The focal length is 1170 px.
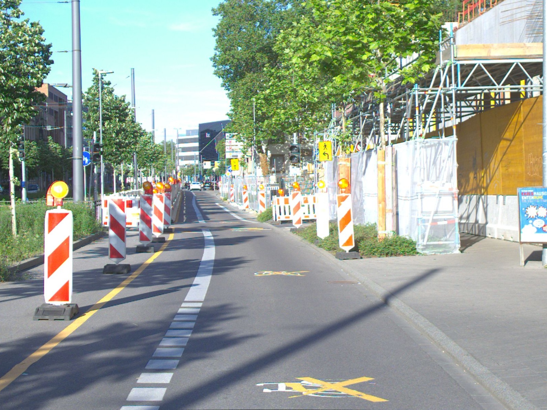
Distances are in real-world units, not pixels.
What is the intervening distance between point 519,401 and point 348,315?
5.53 metres

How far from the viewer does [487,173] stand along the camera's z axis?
29.5 meters

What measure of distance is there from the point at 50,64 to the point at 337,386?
20143 millimetres

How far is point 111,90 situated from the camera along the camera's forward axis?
51417mm

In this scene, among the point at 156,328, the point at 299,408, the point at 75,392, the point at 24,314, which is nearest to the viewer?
the point at 299,408

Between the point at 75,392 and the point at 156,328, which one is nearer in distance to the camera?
the point at 75,392

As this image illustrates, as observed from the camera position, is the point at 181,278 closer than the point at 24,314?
No

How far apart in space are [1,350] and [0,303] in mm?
3876

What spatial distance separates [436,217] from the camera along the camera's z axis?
22927 millimetres

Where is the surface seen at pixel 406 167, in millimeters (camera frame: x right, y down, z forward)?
(2891, -802, 25448)

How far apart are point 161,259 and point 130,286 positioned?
5765 mm

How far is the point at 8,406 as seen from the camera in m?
7.98

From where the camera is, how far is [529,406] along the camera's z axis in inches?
308

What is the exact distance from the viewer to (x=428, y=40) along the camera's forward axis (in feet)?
81.1

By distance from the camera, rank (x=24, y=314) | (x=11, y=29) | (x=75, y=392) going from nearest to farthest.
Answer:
(x=75, y=392), (x=24, y=314), (x=11, y=29)

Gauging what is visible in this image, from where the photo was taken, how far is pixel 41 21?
91.7 feet

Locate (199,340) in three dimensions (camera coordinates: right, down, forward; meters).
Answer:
(-0.71, 1.29, 11.25)

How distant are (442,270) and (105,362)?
9.87 m

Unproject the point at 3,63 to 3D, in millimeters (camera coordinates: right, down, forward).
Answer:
(-6300, -3277, 27271)

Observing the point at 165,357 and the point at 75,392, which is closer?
the point at 75,392

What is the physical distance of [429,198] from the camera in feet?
75.3

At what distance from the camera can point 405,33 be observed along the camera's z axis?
79.6 ft

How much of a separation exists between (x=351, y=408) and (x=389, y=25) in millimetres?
17457
